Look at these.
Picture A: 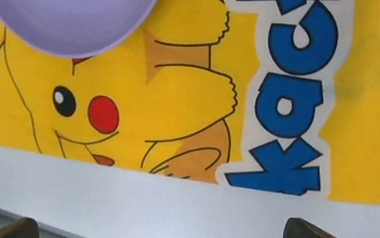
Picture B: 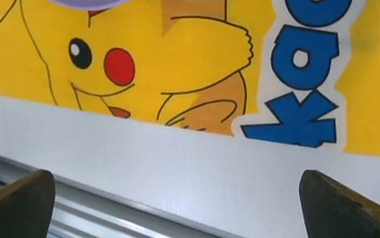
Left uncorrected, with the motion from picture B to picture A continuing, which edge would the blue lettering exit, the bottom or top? Bottom.
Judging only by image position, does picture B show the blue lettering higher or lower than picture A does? Higher.
